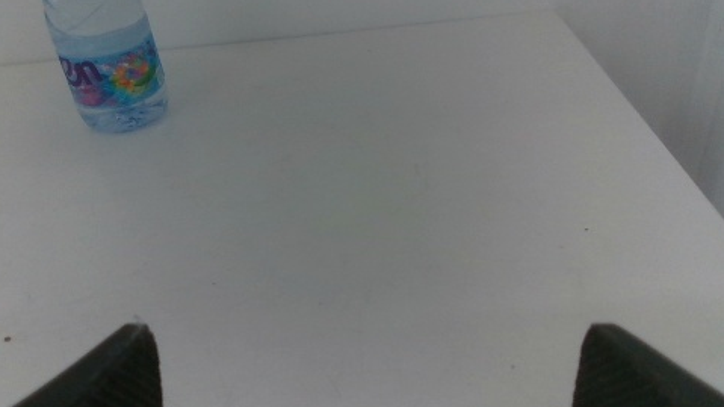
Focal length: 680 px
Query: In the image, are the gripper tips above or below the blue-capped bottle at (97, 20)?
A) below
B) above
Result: A
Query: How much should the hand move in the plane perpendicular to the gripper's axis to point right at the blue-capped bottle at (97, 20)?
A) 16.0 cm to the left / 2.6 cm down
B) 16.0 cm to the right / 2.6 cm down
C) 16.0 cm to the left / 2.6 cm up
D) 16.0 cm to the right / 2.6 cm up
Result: C
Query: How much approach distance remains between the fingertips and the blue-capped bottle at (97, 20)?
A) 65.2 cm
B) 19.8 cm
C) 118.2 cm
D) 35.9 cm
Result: D
